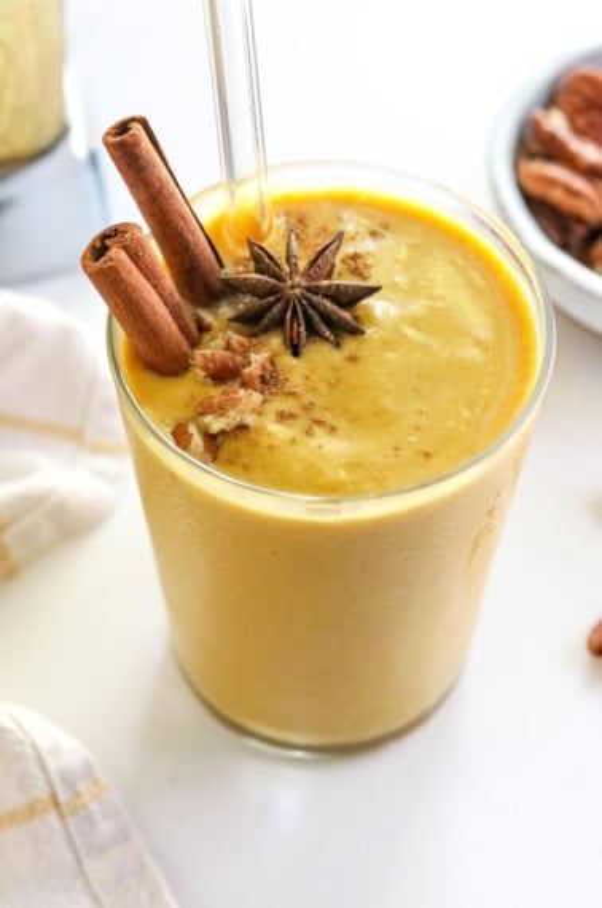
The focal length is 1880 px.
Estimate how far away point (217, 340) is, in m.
0.366
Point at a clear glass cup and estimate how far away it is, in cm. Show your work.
Pixel: (333, 564)
Opposite edges: (266, 736), (457, 196)
Size in the image = √((457 − 266)² + (736 − 196)²) = 573 px
Real size ≈ 11.2 cm
Distance = focal length × real size ÷ size in the image = 1880 × 11.2 ÷ 573 = 36.7 cm
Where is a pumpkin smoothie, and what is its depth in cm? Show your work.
Pixel: (341, 457)
Opposite edges: (274, 739), (403, 180)
Size in the image = √((403 − 274)² + (739 − 180)²) = 574 px
Real size ≈ 11.0 cm
Distance = focal length × real size ÷ size in the image = 1880 × 11.0 ÷ 574 = 36.0 cm
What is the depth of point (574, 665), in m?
0.422
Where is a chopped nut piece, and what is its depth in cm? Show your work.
Pixel: (228, 410)
Opposite edges: (199, 419), (261, 397)
Size in the image = √((261 − 199)² + (419 − 397)²) = 66 px
Real size ≈ 1.2 cm
Distance = focal length × real size ÷ size in the image = 1880 × 1.2 ÷ 66 = 34.2 cm
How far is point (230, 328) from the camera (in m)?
0.368
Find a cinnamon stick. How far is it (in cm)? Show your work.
Pixel: (166, 209)
Opposite edges: (120, 120), (212, 301)
Size in the image = √((212 − 120)² + (301 − 120)²) = 203 px
Real size ≈ 3.9 cm
Distance = focal length × real size ÷ size in the image = 1880 × 3.9 ÷ 203 = 36.1 cm
